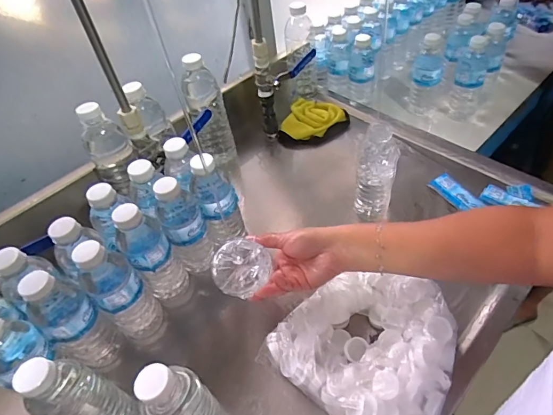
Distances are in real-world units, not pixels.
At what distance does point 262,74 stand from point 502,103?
0.567 meters

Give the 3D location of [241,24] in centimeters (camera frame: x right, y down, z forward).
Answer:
(-7.0, -37.5, 82.4)

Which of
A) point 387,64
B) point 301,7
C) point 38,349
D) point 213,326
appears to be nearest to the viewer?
point 38,349

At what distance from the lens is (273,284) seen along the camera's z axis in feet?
1.573

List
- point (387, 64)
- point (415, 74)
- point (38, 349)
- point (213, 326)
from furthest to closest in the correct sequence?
point (387, 64) > point (415, 74) > point (213, 326) > point (38, 349)

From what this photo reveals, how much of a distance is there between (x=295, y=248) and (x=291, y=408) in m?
0.191

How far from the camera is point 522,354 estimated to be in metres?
1.249

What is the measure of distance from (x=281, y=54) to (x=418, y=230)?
55.6cm

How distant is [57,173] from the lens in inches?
28.65

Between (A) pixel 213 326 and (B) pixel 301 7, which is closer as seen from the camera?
(A) pixel 213 326

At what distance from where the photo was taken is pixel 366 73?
817 mm

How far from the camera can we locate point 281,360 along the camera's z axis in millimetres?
492

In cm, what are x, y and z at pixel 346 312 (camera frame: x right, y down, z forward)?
(9.4, 14.0, 52.4)

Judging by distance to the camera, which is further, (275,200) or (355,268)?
(275,200)

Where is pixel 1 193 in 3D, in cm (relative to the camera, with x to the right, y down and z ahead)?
(-44.2, -2.3, 68.1)

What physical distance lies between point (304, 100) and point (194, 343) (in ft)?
1.694

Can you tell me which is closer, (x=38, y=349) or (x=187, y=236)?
(x=38, y=349)

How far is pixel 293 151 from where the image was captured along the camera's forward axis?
2.619ft

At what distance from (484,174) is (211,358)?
1.794 ft

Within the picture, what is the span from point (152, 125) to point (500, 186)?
0.580 metres

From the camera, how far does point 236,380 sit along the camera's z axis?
20.14 inches

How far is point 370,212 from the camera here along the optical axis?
2.072 feet

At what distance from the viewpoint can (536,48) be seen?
1.001 m
